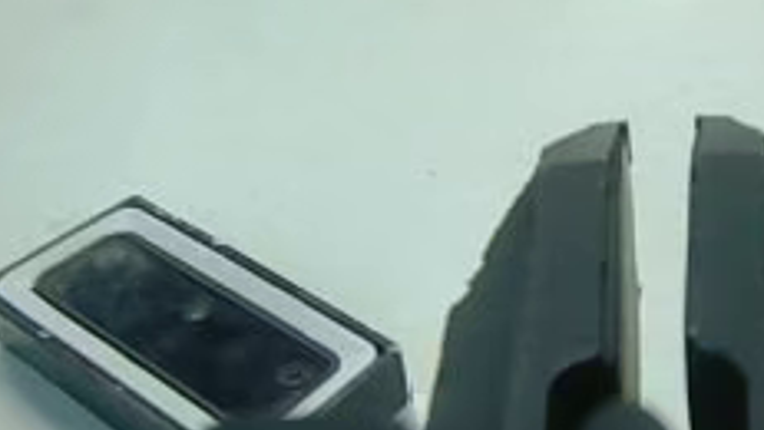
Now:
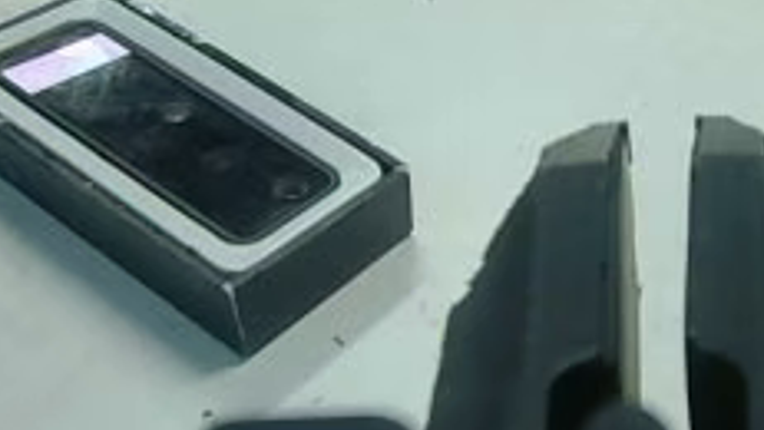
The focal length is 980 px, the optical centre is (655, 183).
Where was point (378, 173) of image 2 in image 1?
[373, 354]
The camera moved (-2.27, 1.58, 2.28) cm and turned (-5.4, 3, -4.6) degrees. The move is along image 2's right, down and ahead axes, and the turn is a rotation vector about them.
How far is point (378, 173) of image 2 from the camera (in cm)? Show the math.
Match in image 1: (373, 354)
Lens distortion: small
Corrected for the turn = (373, 354) rotated by (5.4, -3, 4.6) degrees = (311, 237)
Shift in x = 311 - 378 = -67 px
Pixels from centre = 311 - 655 = -344 px
Depth = (focal length × move right - pixels from centre × move ahead) / shift = (980 × (-2.27) - (-344) × 2.28) / (-67) = (-2224.6 - (-784.32)) / (-67) = -1440.28 / (-67) = 21.5 cm
